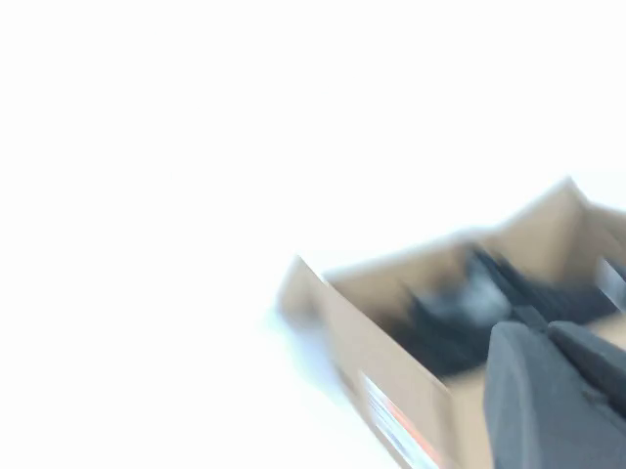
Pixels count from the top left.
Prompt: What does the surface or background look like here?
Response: It is a bright, washed-out white with hardly any detail visible.

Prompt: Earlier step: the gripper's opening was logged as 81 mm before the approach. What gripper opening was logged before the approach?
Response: 81 mm

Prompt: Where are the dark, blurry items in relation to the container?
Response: The dark items are inside the open container.

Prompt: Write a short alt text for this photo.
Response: A blurry, overexposed view of an open cardboard box with dark items inside, with a dark gripper in the corner.

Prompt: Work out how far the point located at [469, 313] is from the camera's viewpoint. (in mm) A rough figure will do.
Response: 598mm

